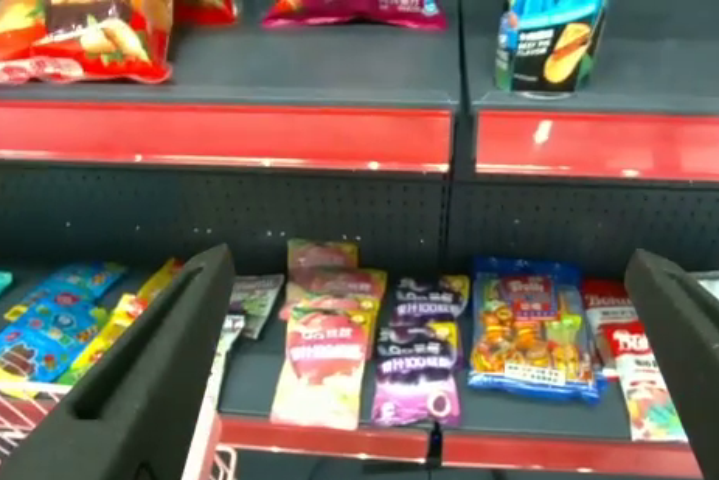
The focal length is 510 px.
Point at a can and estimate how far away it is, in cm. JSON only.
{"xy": [548, 28], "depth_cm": 31.5}
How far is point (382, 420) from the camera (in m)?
0.624
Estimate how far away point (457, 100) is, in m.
0.345
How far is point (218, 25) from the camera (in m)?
0.472
